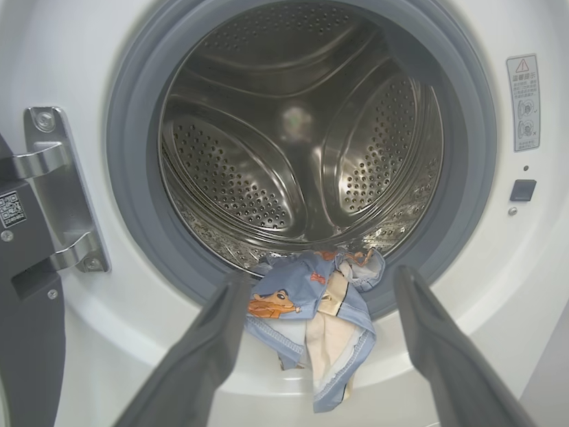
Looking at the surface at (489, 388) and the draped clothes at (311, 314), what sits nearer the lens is the surface at (489, 388).
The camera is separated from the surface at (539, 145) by 0.283 m.
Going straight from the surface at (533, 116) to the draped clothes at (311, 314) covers 0.275 m.
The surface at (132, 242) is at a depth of 0.317 m.
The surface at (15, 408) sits 0.236 m from the camera.
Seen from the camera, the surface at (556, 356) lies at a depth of 0.646 m.
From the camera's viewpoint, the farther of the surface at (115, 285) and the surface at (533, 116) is the surface at (115, 285).
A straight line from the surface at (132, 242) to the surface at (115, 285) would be 0.052 m long.
